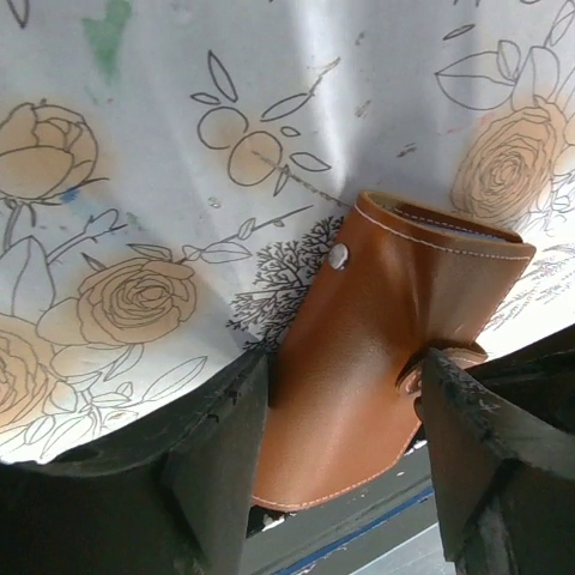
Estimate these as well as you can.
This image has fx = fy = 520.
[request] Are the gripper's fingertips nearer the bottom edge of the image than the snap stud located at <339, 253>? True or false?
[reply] true
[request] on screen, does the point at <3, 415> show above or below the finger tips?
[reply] below
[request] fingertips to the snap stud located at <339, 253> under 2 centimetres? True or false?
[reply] false
